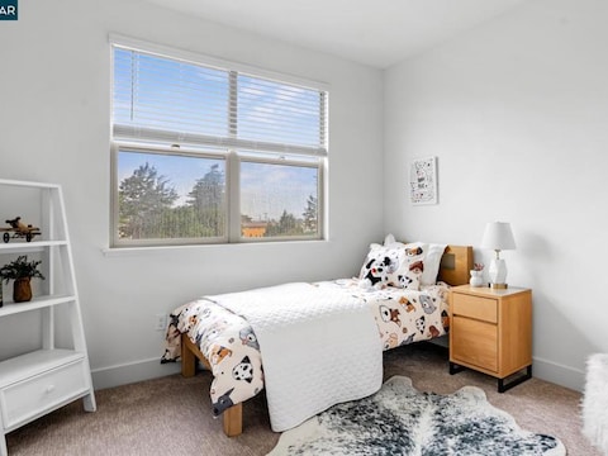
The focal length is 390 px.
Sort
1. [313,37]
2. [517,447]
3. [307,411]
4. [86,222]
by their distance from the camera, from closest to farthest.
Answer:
[517,447] < [307,411] < [86,222] < [313,37]

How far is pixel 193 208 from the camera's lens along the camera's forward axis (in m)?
3.11

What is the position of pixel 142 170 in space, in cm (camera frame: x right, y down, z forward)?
(-115, -41, 295)

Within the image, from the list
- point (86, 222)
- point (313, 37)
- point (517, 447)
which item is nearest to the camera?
point (517, 447)

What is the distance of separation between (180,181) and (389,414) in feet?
7.13

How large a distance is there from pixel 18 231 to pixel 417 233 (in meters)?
2.88

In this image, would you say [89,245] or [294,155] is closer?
[89,245]

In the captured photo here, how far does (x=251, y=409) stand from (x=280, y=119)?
7.52 feet

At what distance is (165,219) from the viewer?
3.01 m

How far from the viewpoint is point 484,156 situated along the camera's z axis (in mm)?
2938

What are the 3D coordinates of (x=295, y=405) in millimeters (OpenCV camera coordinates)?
(-37, 933, 2078)

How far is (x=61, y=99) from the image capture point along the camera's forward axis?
2618 mm

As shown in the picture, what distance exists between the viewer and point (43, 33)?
8.41 feet

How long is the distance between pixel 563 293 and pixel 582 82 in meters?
1.35

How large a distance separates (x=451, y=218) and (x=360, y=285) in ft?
3.15

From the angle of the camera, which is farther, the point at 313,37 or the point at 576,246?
the point at 313,37

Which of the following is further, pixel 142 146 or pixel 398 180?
pixel 398 180

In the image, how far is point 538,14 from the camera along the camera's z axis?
254cm

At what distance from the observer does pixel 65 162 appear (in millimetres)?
2632

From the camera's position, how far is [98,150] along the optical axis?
108 inches

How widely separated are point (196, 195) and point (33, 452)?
179 centimetres

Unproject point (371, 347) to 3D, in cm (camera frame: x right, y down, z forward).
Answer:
(42, 73, 238)

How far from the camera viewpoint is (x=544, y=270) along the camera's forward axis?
8.35ft
